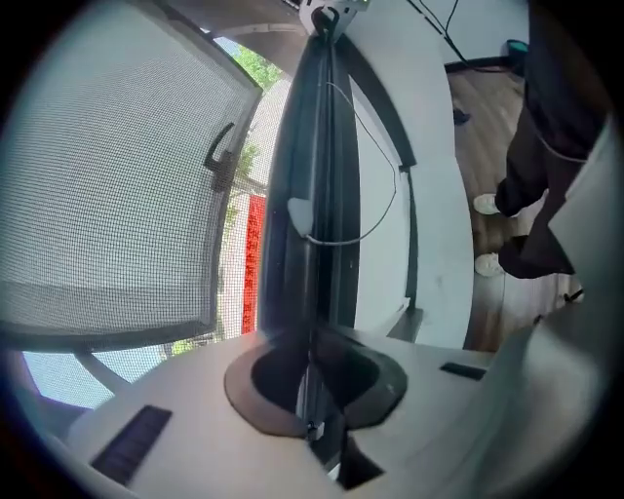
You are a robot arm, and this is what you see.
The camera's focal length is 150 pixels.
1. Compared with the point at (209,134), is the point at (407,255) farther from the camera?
yes
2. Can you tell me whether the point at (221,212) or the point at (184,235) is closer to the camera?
point at (184,235)
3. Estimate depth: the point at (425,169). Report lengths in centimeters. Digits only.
71.5
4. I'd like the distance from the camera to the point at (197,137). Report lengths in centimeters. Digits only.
25.7
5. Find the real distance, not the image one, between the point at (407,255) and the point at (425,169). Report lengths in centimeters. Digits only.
56.4
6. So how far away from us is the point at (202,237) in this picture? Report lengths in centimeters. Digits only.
30.4
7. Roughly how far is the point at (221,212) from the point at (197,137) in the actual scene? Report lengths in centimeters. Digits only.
21.0
